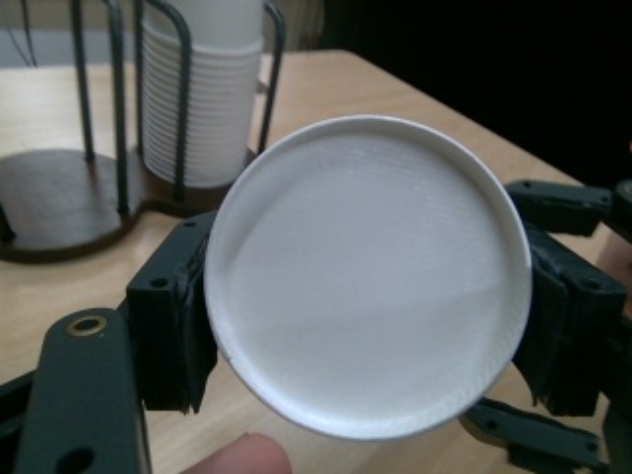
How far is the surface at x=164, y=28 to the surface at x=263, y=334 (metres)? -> I'd say 0.228 meters.
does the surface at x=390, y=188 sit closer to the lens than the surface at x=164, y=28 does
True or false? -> True.
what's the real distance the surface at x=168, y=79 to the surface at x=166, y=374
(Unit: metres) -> About 0.228 meters, straight-line.
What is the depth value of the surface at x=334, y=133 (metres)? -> I'd say 0.082 meters.
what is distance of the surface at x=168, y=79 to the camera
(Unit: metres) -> 0.259 meters or so.
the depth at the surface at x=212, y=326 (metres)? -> About 0.079 meters from the camera.
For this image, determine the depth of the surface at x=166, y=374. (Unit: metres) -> 0.077 meters, roughly.
